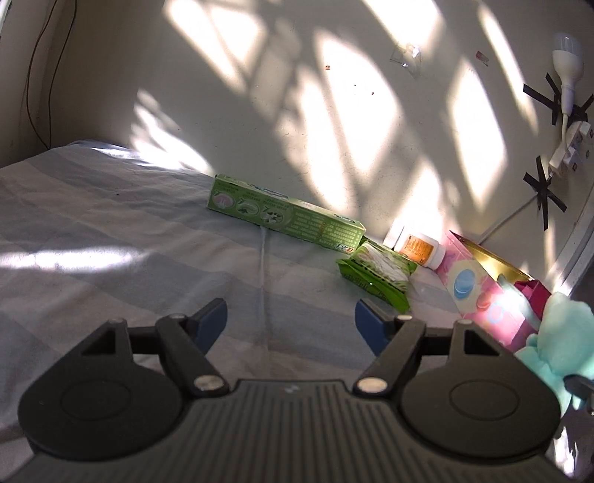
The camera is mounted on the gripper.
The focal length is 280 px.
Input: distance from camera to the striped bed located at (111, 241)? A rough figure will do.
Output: 20 centimetres.
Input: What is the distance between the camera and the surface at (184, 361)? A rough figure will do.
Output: 7 centimetres.
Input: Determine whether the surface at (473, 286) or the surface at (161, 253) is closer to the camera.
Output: The surface at (161, 253).
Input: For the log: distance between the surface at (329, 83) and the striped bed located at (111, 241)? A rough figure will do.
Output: 35 centimetres.
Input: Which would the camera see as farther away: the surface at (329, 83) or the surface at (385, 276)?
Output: The surface at (329, 83).
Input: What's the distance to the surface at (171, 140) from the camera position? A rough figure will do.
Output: 40 centimetres.
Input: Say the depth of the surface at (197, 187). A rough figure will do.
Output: 36 centimetres.
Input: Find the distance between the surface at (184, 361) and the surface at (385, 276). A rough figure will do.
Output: 25 centimetres.
